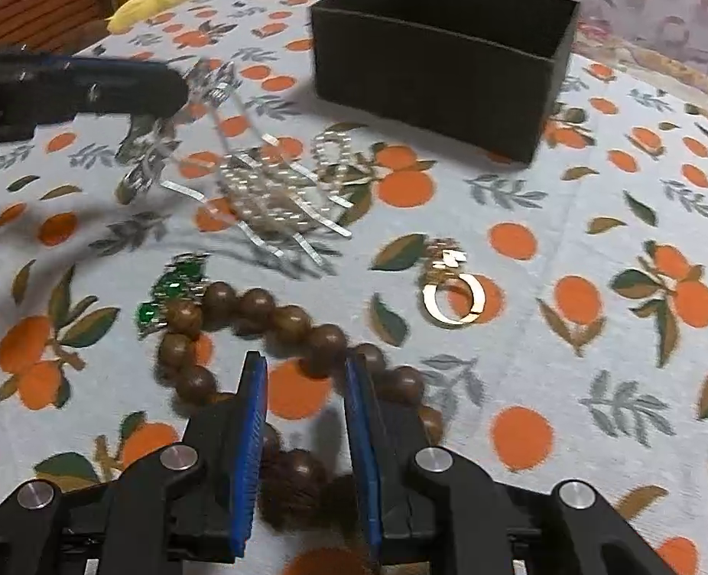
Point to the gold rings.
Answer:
[450,290]

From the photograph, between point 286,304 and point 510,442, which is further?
point 286,304

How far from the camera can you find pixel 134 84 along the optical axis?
0.14 m

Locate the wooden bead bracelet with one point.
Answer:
[277,326]

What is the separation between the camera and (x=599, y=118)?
9.87 inches

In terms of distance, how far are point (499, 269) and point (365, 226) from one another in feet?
0.19

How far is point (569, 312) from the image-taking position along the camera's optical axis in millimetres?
164

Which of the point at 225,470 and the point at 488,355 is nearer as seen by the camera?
the point at 225,470

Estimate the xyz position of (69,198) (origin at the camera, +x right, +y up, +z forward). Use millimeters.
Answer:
(-144, 44, 205)

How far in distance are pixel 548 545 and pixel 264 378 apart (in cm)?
7.8

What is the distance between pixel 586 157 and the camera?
22.5 centimetres

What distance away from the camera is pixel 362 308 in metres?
0.17

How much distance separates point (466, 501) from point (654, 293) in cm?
14.8

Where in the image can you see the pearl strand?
(277, 195)

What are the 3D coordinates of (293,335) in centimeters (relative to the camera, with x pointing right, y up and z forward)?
(-2.0, -1.6, 15.2)

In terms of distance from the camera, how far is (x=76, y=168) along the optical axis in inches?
8.69

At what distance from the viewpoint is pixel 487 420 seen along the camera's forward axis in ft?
0.46

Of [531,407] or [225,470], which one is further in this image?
[531,407]

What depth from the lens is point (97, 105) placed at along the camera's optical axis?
0.431ft

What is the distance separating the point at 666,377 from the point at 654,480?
0.134 feet
